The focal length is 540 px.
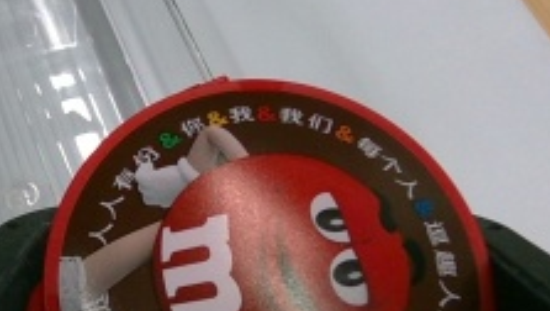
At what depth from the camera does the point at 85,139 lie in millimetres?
258

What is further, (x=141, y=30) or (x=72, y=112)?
(x=141, y=30)

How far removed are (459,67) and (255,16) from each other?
132 millimetres

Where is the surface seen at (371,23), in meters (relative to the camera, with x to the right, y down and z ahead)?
(0.058, -0.081, 0.354)

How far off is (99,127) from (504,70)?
0.257m

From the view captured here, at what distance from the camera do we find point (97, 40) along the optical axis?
0.287 m

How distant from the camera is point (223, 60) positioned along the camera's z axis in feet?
1.006

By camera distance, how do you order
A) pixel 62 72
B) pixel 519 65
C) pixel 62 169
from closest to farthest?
pixel 62 169
pixel 62 72
pixel 519 65

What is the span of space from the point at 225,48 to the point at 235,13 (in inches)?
1.08

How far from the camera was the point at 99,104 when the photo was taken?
0.270 m

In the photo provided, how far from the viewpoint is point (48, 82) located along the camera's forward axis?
0.875ft

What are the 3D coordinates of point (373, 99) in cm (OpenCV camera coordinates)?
(5.5, -3.1, 32.5)

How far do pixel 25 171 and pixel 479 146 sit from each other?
0.829 feet

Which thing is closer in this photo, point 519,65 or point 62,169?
point 62,169

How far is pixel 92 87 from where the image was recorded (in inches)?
10.75

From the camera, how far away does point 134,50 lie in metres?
0.292

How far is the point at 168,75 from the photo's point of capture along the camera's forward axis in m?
0.291

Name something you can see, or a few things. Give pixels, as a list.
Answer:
- red-rimmed lid (265, 287)
